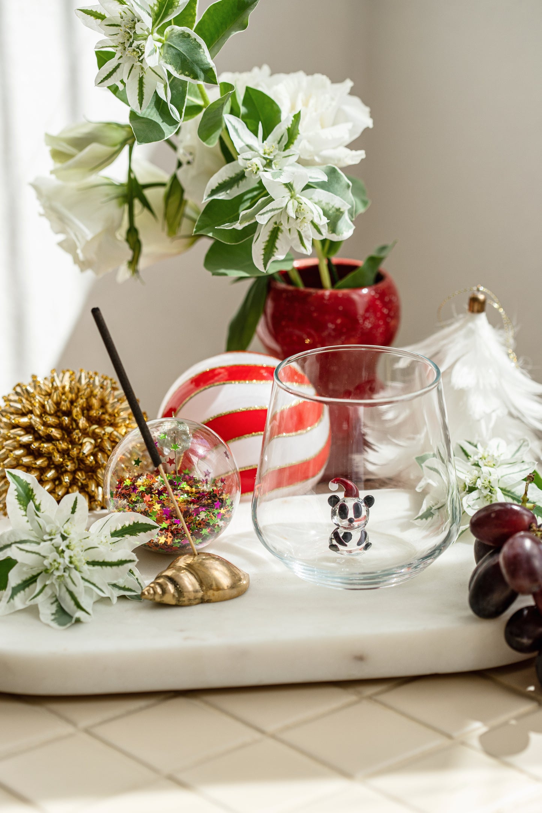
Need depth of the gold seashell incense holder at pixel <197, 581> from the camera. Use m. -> Roughly 0.548 m from the viewpoint.
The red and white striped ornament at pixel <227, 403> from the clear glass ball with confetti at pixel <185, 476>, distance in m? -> I'd say 0.070 m.
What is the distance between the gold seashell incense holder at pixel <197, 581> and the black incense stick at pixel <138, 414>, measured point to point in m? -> I'd say 0.080 m.
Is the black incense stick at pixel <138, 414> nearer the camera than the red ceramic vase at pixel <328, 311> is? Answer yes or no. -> Yes.
